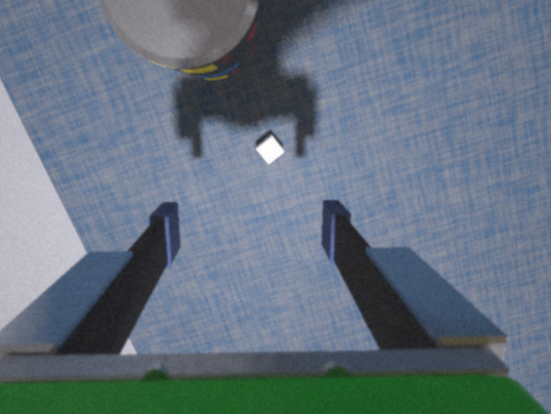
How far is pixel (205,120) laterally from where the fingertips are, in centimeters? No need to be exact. I'd say 4 cm left.
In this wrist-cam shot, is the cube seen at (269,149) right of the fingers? Yes
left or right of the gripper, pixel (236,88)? Hmm, left.
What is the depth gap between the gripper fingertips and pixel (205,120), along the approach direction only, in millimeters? 107 mm forward.
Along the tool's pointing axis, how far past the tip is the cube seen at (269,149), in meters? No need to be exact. 0.09 m along the approach axis.
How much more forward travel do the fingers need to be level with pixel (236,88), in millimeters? Pixel (236,88) is 106 mm ahead.
